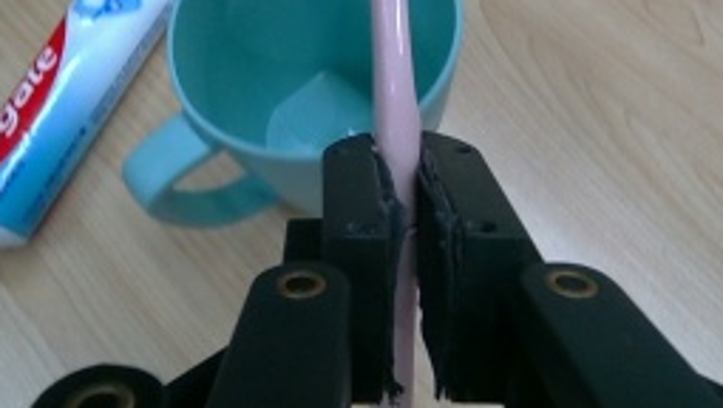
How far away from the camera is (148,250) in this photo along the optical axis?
265 millimetres

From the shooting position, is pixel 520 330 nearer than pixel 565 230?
Yes

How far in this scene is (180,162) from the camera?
6.92 inches

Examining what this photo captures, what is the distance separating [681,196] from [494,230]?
20.8 centimetres

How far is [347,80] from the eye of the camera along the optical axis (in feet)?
0.86

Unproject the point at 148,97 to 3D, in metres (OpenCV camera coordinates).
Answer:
(-0.100, -0.050, 0.285)

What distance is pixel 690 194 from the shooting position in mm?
253

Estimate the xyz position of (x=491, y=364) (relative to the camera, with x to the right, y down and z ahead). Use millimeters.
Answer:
(16, 20, 81)

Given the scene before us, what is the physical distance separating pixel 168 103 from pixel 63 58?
1.92 inches

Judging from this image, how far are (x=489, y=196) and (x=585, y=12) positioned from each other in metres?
0.23

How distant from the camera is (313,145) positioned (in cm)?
25.8

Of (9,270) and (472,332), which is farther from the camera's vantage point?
(9,270)

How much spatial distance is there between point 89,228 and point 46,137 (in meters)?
0.04

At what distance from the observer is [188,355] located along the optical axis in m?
0.25

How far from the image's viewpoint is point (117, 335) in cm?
25.7

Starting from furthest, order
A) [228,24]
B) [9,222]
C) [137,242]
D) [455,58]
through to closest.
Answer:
[137,242] > [9,222] > [228,24] > [455,58]

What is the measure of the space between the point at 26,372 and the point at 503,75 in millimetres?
239

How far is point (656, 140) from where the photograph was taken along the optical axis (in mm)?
260

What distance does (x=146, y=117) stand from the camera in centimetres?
28.2

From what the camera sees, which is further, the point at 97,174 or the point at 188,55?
the point at 97,174

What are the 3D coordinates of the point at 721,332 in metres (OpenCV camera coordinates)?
(0.135, 0.048, 0.239)

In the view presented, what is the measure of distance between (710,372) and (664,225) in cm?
5.6

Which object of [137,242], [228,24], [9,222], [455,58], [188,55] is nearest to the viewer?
[455,58]
